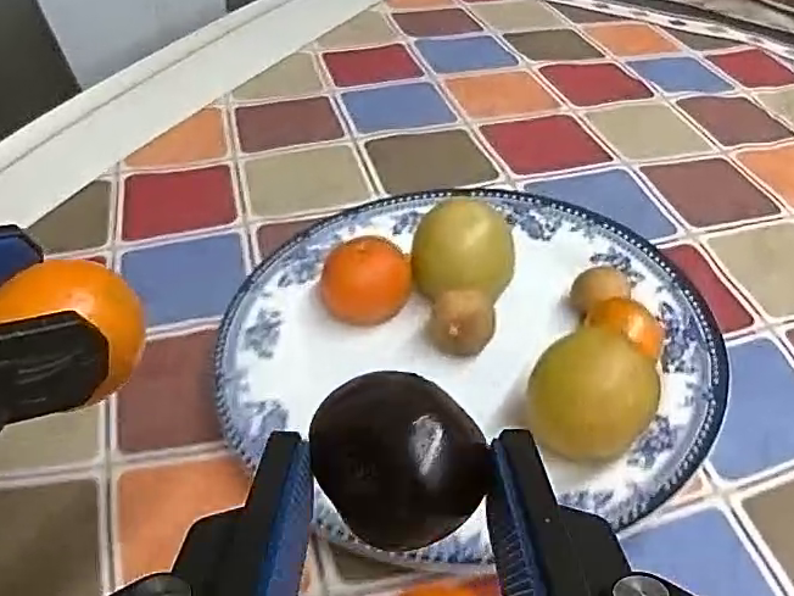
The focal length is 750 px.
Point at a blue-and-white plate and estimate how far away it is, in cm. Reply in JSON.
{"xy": [281, 349], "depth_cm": 32.0}
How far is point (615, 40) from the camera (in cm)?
60.0
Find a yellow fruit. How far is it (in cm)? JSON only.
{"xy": [593, 388], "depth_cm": 25.3}
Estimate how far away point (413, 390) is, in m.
0.122
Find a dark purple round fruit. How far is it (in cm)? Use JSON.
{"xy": [403, 464], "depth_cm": 11.2}
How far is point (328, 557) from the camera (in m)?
0.248
